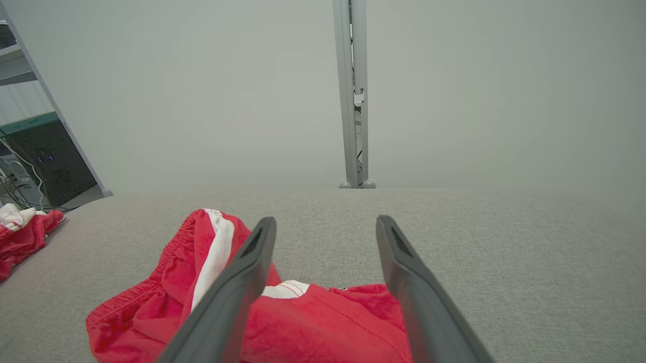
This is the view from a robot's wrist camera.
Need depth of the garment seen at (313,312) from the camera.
The garment seen at (313,312) has a depth from the camera of 7.5 inches.
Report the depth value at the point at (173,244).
The point at (173,244) lies at roughly 11.0 inches from the camera.
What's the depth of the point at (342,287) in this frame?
The point at (342,287) has a depth from the camera of 10.1 inches.
